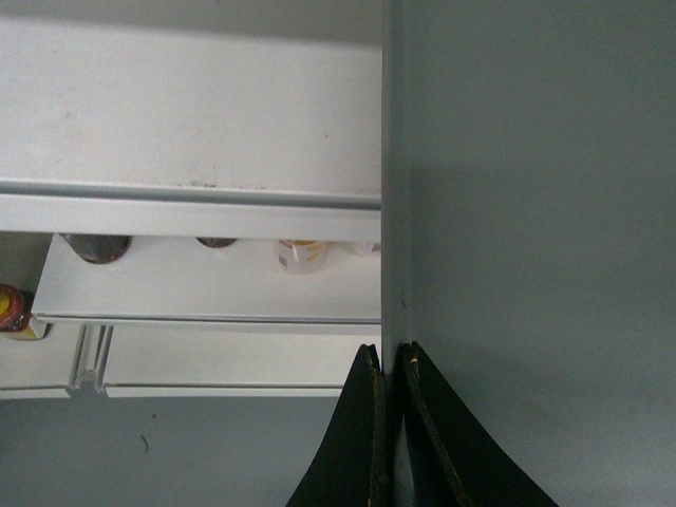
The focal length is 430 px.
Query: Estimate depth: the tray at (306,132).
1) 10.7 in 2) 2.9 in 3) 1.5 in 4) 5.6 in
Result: 1
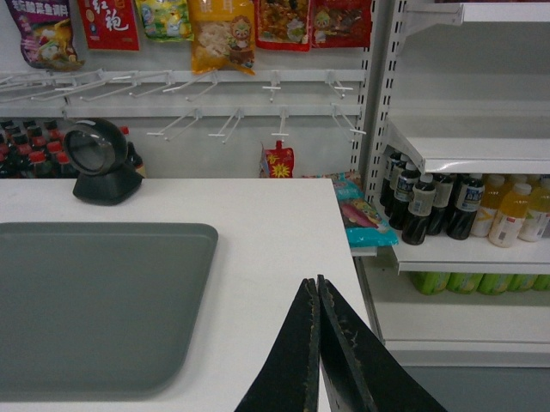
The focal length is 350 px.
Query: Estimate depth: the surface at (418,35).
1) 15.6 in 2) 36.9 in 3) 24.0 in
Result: 2
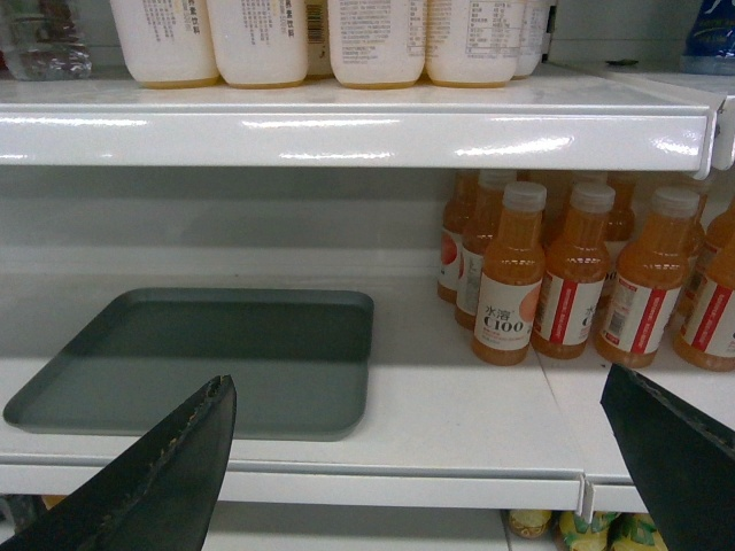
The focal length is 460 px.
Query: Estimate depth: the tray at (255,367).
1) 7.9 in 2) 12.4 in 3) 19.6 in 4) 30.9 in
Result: 3
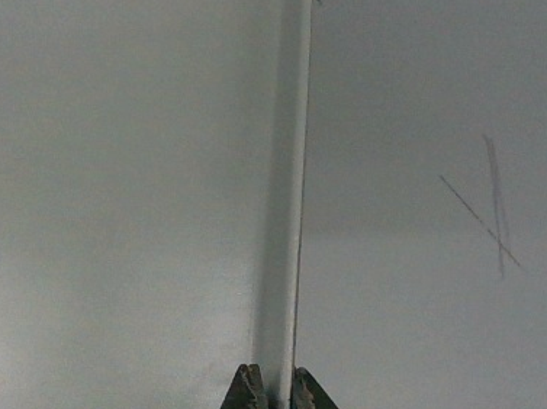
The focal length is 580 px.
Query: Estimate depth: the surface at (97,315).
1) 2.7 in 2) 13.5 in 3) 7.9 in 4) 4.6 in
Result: 4
